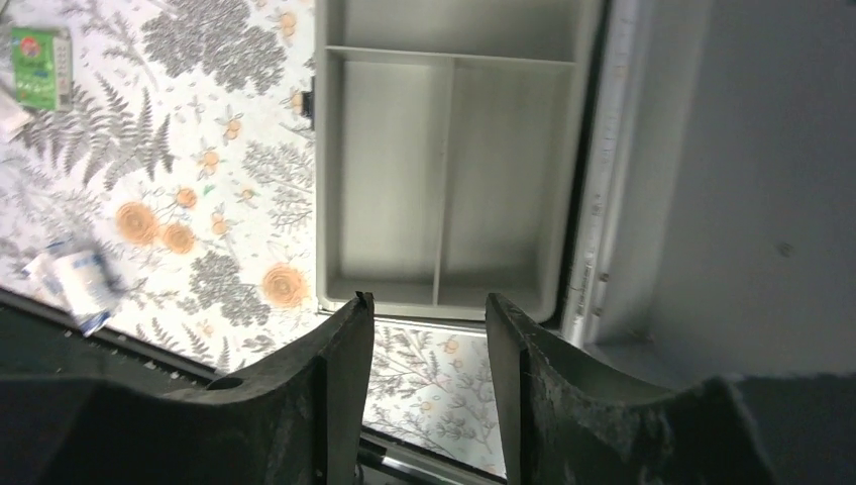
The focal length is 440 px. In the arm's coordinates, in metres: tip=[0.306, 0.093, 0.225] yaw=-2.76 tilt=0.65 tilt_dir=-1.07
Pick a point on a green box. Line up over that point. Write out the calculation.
Green box: at (39, 45)
Going straight down, the gripper lands at: (452, 225)
Offset right in the image ≈ -0.334 m
Offset up in the image ≈ 0.131 m
Image right, in the arm's axes = (cos(yaw), sin(yaw)) = (cos(-2.76), sin(-2.76)) = (-0.928, -0.372)
Image up, in the arm's axes = (-sin(yaw), cos(yaw)) = (0.372, -0.928)
Move = offset right · image right + offset up · image up = -0.334 · (-0.928, -0.372) + 0.131 · (0.372, -0.928) = (0.359, 0.003) m
New position = tip + move = (0.306, 0.093) + (0.359, 0.003) = (0.665, 0.096) m
Length of the move = √(0.359² + 0.003²) = 0.359 m
Already lined up (within 0.02 m)? 0.359 ≥ 0.02, so no
